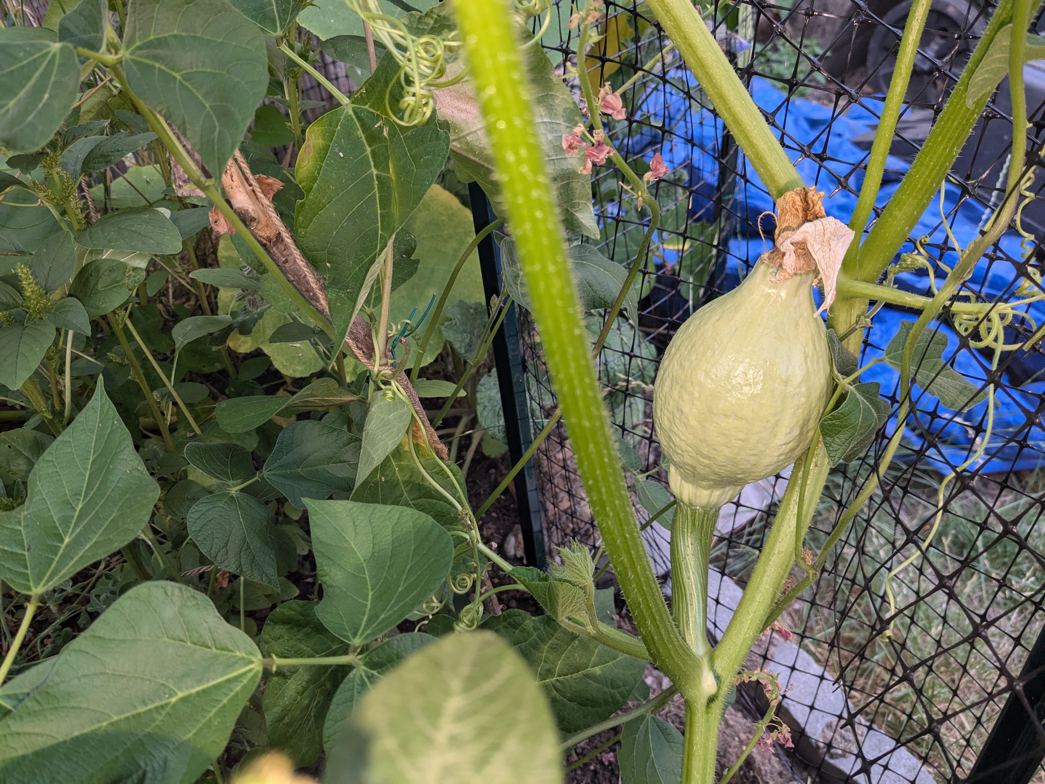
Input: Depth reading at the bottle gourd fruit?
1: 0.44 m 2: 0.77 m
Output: 1: 0.44 m
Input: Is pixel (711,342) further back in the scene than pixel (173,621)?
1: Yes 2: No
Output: 1: Yes
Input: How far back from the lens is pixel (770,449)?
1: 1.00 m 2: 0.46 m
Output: 2: 0.46 m
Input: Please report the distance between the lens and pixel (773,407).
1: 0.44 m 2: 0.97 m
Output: 1: 0.44 m
